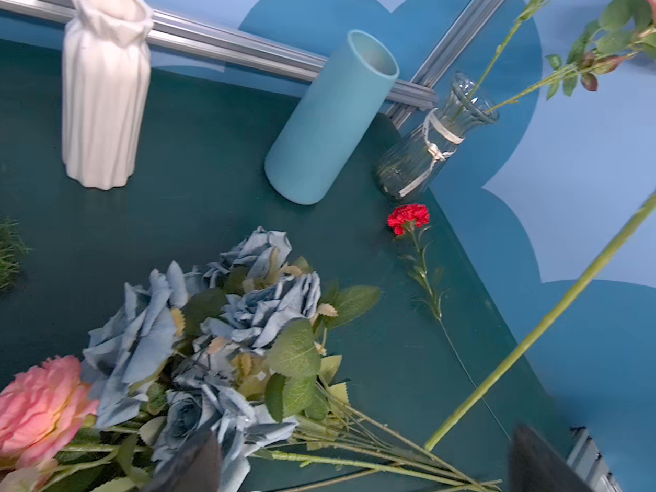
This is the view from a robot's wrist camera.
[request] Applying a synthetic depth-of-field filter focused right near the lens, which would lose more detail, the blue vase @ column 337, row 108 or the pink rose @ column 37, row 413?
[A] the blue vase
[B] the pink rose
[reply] A
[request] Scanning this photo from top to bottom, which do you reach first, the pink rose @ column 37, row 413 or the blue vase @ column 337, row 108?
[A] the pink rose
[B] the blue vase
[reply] B
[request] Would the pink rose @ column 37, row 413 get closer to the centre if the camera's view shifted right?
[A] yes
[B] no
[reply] B
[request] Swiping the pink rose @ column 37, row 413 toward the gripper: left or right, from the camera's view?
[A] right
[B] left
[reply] A
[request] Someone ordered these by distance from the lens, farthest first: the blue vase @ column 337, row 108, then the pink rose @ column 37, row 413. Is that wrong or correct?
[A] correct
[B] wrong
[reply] A
